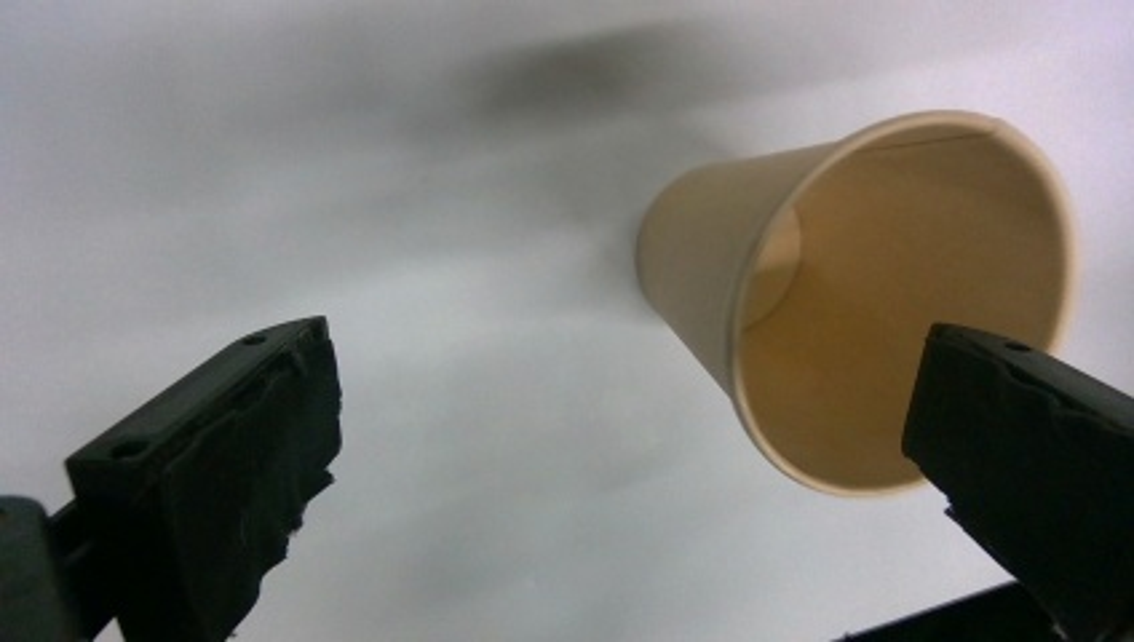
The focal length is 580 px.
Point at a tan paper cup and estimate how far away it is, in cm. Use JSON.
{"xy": [825, 247], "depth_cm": 17.4}
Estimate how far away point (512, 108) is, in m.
0.16
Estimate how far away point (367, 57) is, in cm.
14.8
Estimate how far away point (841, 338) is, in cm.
16.1
